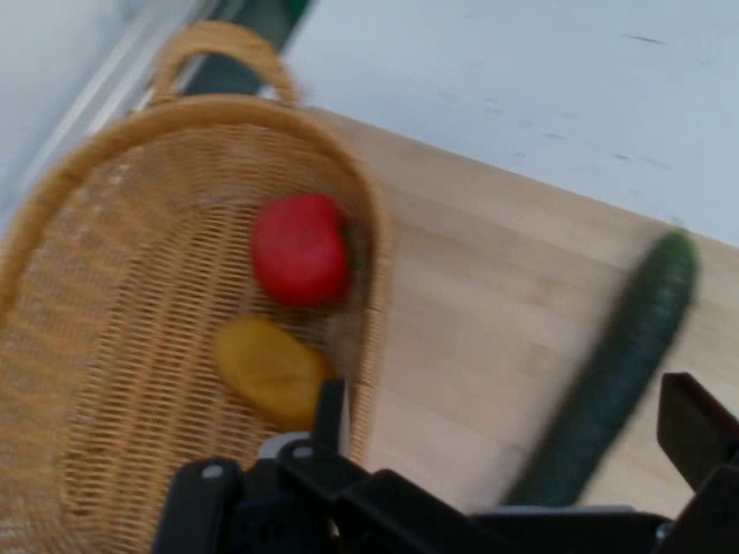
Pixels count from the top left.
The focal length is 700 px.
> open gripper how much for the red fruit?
2.4 inches
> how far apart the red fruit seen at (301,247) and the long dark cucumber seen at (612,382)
7.8 inches
